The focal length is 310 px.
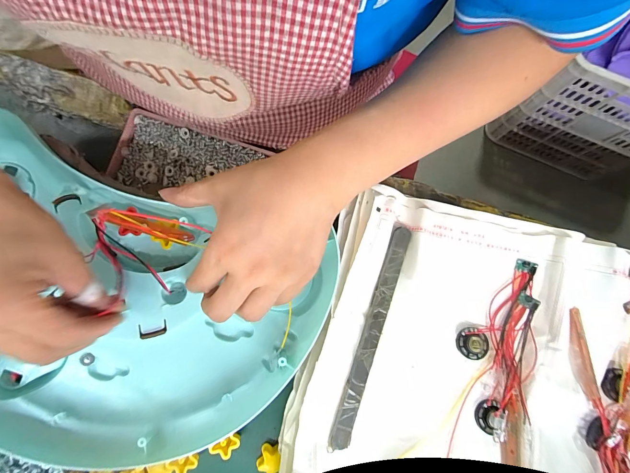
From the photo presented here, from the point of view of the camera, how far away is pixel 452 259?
29.7 cm

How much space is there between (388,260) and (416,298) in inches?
1.73

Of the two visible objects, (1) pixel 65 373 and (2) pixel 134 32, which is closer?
(2) pixel 134 32

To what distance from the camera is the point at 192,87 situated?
0.21 meters

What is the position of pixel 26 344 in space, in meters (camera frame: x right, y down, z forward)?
(-0.165, 0.062, 0.178)

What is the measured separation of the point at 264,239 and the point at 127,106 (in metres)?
0.25

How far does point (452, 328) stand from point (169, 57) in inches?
11.93

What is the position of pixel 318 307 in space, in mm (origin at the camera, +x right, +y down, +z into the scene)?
(3, 55, 242)

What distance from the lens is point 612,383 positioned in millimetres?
267

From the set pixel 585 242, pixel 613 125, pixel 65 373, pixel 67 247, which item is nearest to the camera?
pixel 67 247

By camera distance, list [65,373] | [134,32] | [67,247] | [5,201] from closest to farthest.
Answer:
[134,32]
[5,201]
[67,247]
[65,373]

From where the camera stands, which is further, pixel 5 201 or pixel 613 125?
pixel 613 125

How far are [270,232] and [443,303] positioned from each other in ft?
0.61

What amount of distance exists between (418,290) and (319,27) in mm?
229

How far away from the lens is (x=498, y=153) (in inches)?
40.81

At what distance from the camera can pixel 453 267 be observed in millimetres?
295

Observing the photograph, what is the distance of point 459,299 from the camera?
0.29 metres

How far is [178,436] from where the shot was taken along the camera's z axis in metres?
0.23

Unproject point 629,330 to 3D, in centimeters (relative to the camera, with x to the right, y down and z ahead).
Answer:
(27.8, 8.3, 27.5)

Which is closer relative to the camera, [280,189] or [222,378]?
[280,189]

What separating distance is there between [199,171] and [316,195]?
16.6 centimetres

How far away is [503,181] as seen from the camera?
103.7cm

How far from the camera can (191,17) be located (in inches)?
5.87
